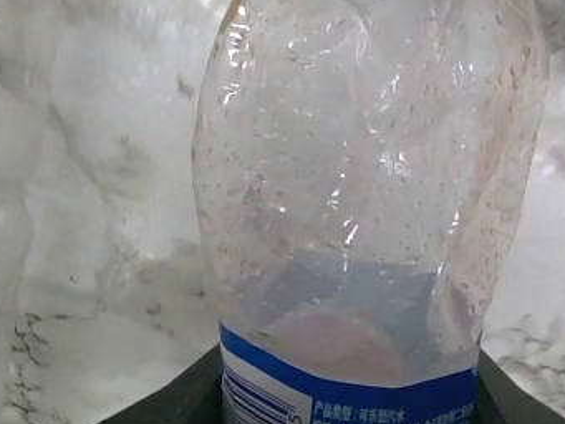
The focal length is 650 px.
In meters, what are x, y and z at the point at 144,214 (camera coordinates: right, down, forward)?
(-0.039, 0.001, 0.195)

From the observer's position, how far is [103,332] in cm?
20.1

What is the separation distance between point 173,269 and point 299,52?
10.7 centimetres

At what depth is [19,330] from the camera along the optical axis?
0.201 meters

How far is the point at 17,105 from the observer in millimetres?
191

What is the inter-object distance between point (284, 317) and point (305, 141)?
2.7 centimetres

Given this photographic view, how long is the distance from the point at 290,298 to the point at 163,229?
4.09 inches

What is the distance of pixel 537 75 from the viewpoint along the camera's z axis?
0.596 ft

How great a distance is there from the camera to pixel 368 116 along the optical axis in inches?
3.88

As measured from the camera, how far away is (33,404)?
20.5 centimetres

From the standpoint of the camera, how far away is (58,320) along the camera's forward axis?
0.200 m

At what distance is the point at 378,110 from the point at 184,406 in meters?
0.054

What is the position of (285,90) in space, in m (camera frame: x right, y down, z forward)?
(0.001, -0.019, 0.104)

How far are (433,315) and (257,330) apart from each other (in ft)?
0.088

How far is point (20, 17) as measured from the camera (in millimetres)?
187

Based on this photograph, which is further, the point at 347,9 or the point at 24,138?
the point at 24,138

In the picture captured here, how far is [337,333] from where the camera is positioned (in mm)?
94

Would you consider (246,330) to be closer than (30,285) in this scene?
Yes

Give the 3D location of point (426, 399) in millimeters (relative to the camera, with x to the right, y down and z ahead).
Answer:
(22, 29, 95)

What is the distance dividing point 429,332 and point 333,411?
0.019 metres
